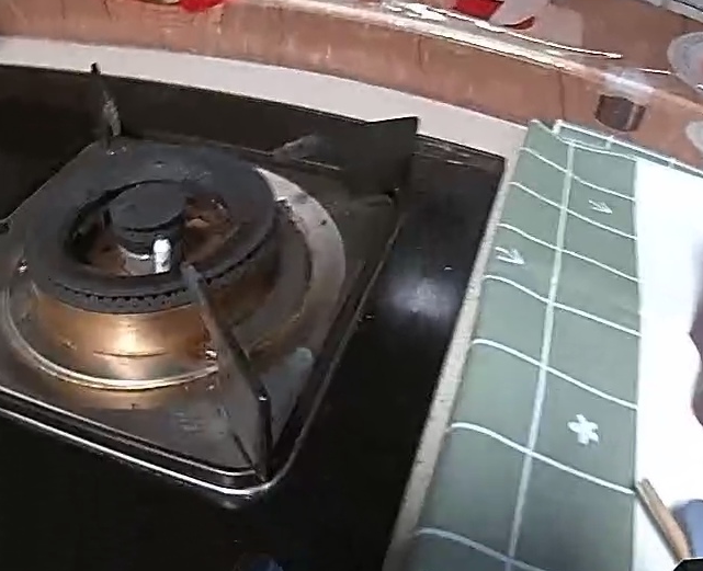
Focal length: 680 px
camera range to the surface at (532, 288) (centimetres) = 32.7
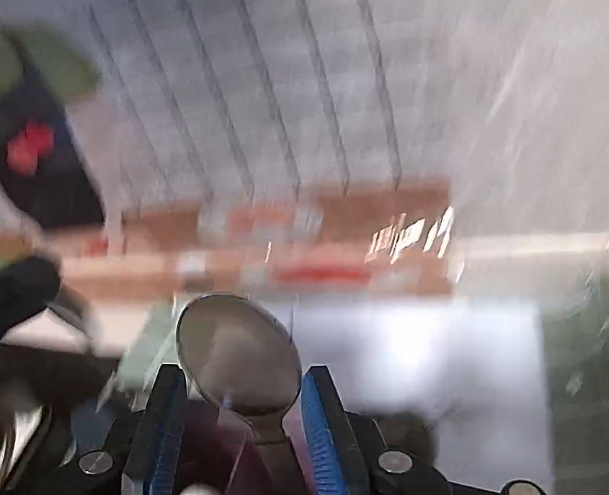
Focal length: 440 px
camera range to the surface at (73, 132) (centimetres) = 36.9
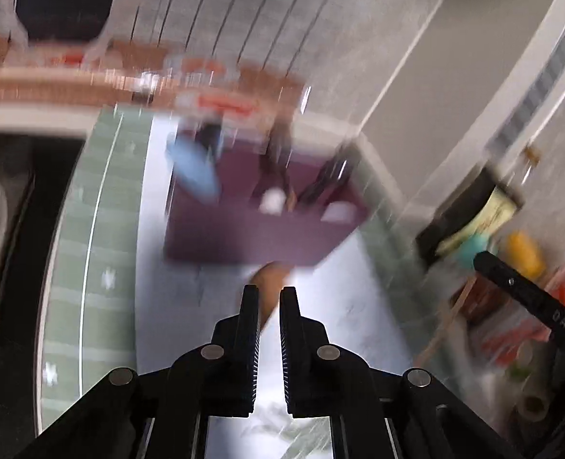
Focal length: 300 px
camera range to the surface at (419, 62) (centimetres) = 40.6
